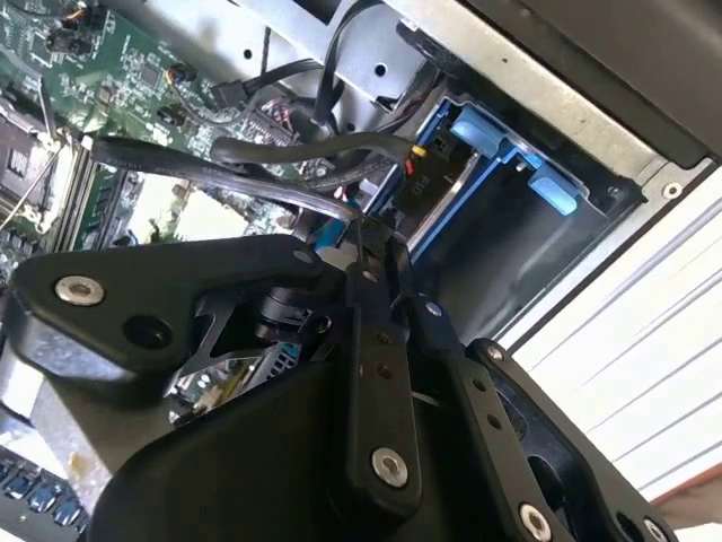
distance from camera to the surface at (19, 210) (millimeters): 360
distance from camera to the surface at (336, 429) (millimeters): 71
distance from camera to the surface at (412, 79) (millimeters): 192
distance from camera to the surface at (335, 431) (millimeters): 71
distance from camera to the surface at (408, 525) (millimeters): 64
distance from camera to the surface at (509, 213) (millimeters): 246
